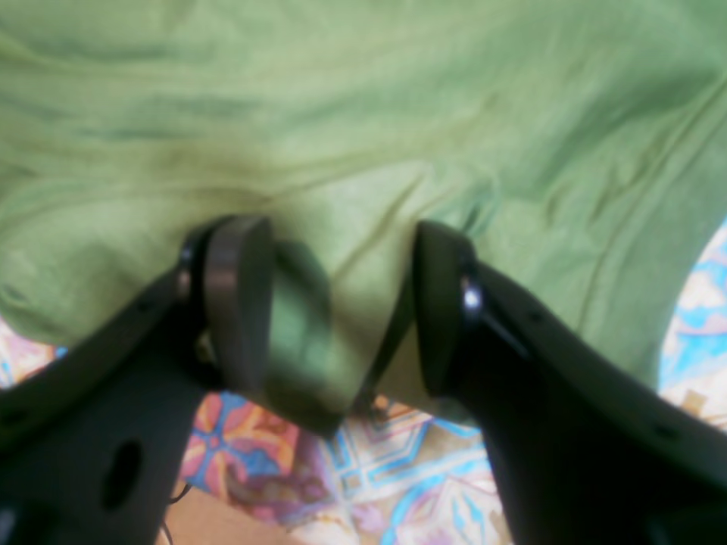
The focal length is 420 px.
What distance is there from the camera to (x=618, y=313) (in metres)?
0.15

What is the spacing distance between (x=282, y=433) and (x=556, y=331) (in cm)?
12.8

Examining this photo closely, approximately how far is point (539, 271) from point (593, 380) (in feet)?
0.28

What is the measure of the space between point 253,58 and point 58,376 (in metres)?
0.12

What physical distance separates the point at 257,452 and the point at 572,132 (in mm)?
166

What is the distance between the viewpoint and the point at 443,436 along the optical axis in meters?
0.17

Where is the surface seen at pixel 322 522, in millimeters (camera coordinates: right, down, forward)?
(-17, 104, 171)

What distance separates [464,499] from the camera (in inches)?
6.52

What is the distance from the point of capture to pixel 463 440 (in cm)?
16.5

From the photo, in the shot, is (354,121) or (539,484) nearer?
(539,484)

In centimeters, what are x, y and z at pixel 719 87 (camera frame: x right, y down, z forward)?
(12.1, -6.3, 14.8)

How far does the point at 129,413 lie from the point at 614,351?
0.508 ft

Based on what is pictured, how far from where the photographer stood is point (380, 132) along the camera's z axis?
141mm

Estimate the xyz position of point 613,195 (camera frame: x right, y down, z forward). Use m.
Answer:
(0.086, -0.027, 0.149)

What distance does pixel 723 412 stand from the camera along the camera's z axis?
0.513 ft

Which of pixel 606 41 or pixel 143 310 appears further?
pixel 606 41

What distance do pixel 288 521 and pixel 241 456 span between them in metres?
0.03

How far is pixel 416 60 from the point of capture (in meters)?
0.14

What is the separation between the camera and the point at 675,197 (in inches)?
5.86

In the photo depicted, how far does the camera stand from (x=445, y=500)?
0.545 feet

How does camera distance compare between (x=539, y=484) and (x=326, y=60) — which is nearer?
(x=539, y=484)
